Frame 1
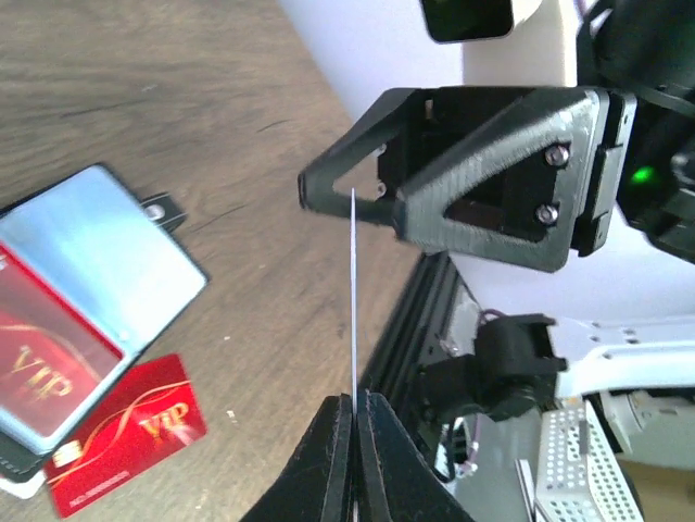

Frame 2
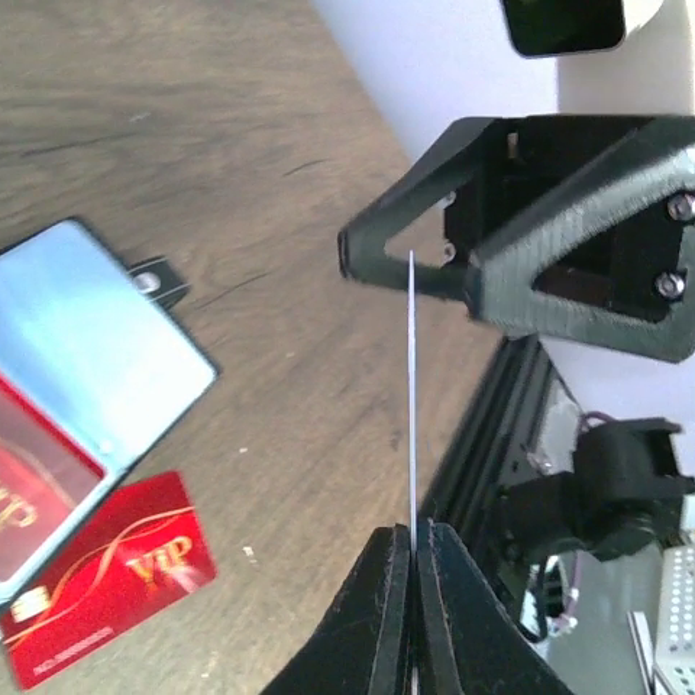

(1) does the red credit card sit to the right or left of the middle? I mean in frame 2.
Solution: Left.
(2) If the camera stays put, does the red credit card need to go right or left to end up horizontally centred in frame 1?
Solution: Right.
